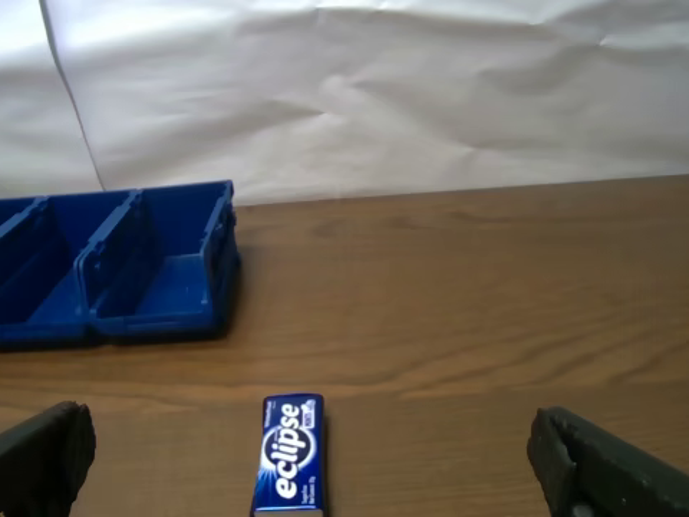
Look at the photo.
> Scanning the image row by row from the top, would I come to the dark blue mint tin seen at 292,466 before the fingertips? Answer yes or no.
no
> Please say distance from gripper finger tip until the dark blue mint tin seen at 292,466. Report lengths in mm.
around 179 millimeters
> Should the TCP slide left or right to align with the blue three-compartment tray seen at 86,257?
left
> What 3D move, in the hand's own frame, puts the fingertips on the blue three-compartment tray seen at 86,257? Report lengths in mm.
left: 178 millimeters, then down: 90 millimeters, then forward: 236 millimeters
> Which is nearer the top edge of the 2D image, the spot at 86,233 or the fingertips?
the spot at 86,233
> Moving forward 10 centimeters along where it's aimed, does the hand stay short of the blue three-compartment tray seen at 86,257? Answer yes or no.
yes
